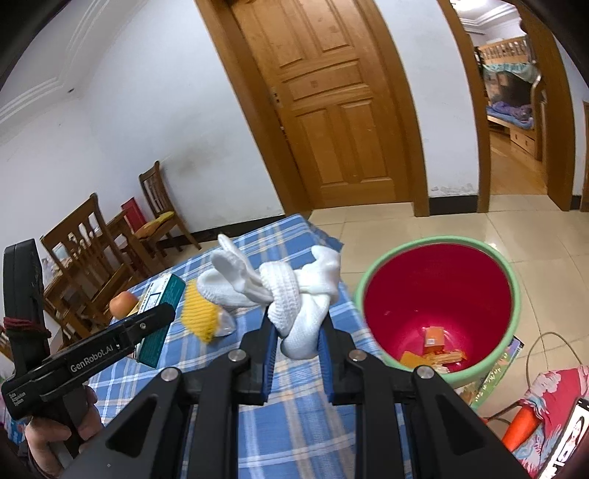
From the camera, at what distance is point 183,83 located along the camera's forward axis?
1092mm

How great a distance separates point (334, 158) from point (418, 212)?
0.67 metres

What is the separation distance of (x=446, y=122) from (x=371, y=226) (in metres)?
0.80

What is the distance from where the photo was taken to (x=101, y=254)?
86.9 centimetres

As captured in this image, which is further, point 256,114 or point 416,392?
point 256,114

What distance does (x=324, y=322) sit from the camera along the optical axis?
0.10 metres

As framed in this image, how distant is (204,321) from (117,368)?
251mm

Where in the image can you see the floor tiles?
(490, 221)

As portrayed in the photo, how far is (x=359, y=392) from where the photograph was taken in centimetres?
6.4

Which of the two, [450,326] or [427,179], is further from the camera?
[427,179]

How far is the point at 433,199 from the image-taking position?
3.784 feet

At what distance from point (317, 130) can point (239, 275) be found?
153.3 cm

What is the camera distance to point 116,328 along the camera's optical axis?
0.10 meters

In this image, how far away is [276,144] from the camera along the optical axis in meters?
1.35

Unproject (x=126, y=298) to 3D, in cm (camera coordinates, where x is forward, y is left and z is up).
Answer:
(39.5, 37.7, -9.4)

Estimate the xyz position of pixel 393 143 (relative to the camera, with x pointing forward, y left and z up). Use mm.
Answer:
(1215, -626, 718)

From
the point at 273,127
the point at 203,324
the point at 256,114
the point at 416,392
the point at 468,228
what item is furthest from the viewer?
the point at 273,127

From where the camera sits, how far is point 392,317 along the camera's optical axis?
40.3cm
